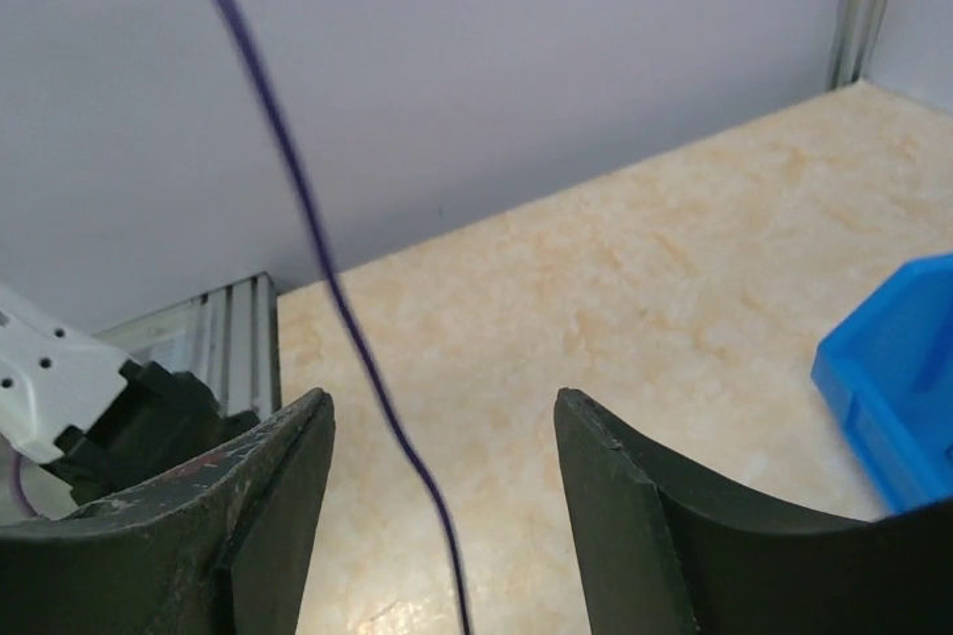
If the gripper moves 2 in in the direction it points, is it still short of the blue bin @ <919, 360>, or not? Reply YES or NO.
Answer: YES
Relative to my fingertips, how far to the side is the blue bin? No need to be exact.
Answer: Right by 11 in
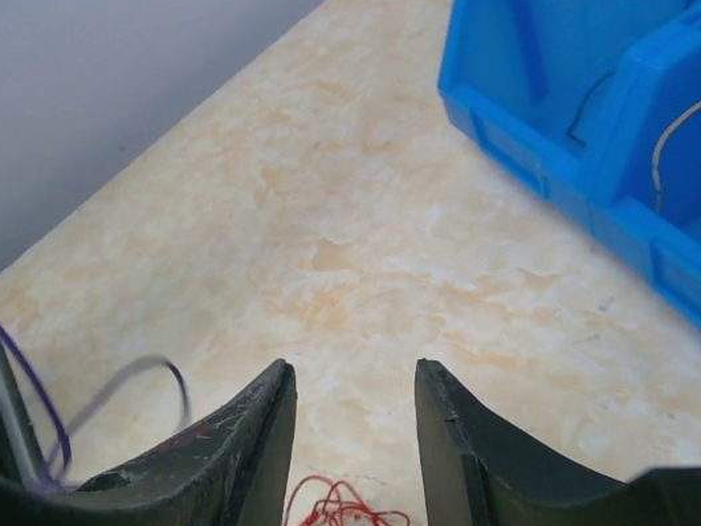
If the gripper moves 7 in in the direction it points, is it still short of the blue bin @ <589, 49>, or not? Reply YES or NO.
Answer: YES
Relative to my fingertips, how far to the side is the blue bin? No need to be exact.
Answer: Right by 6 in
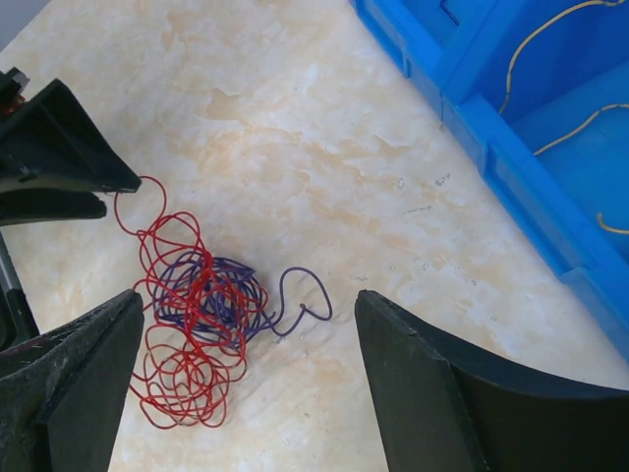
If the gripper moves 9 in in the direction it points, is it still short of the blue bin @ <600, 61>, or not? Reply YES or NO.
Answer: NO
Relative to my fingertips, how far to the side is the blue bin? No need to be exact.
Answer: Right by 8 in
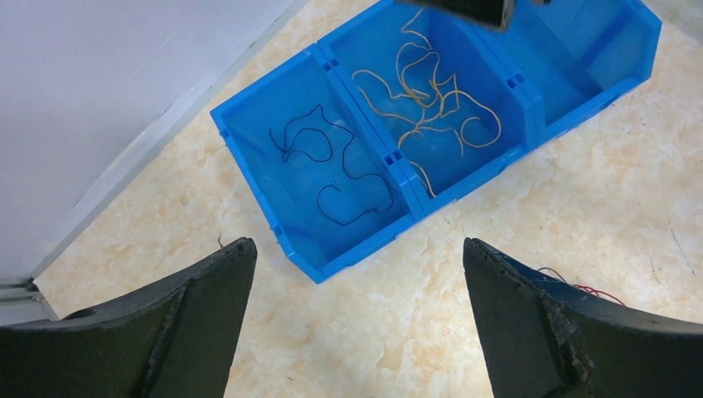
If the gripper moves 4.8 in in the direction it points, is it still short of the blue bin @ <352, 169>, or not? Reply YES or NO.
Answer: YES
